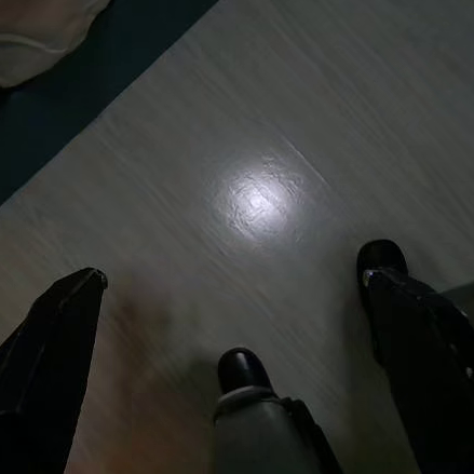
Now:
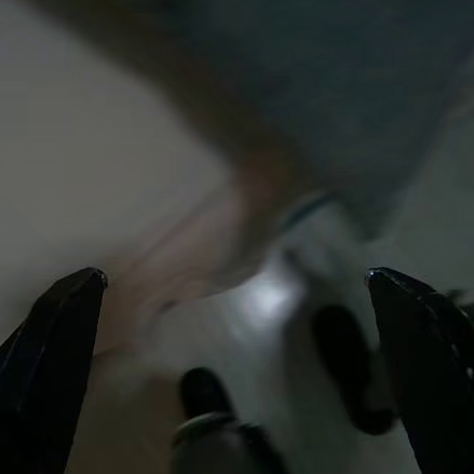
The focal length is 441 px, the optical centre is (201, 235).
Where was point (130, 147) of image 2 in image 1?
out of view
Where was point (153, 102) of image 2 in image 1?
out of view
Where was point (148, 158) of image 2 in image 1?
out of view
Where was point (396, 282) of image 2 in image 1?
on the gripper
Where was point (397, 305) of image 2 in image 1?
on the gripper
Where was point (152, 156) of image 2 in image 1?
out of view
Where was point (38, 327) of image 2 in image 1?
on the gripper
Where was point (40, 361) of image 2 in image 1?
on the gripper
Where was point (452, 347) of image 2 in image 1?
on the gripper
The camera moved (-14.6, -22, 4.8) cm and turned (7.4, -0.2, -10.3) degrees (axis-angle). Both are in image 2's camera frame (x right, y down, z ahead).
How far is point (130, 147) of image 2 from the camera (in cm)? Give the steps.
Same point in image 1: out of view, so can't triangulate
Depth by eye ≈ 23.7 cm
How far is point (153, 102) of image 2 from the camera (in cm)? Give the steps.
Same point in image 1: out of view, so can't triangulate
Depth by eye ≈ 24.0 cm
